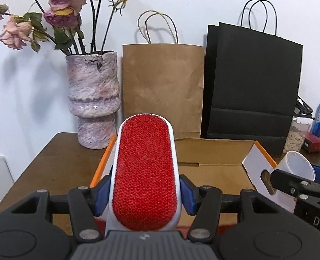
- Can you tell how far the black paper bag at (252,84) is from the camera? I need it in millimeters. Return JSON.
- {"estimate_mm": 407}
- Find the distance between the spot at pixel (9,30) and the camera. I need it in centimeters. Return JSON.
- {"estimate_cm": 23.1}
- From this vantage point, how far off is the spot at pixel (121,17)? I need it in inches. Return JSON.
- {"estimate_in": 17.1}
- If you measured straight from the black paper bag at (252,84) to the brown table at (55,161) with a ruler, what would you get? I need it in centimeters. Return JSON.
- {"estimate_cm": 50.9}
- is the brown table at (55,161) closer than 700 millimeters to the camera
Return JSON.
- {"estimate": true}
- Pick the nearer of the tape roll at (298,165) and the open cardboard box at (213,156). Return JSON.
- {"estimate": "tape roll"}
